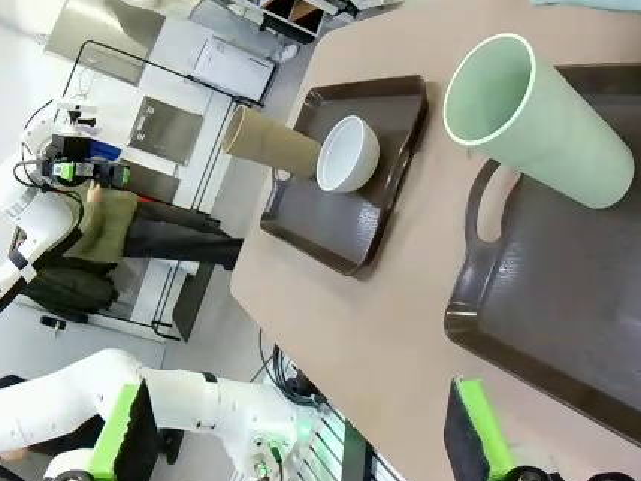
The segment joining the surface at x=399, y=380 and the surface at x=90, y=76 has a length of 457.8 cm.
The distance separating the surface at x=413, y=99 and the surface at x=459, y=136 is roughly 37.7 cm.
Along the camera's viewing axis, the surface at x=413, y=99 is 72.7 cm out.
The distance between the lens and the surface at x=402, y=421 is 56.4 cm.
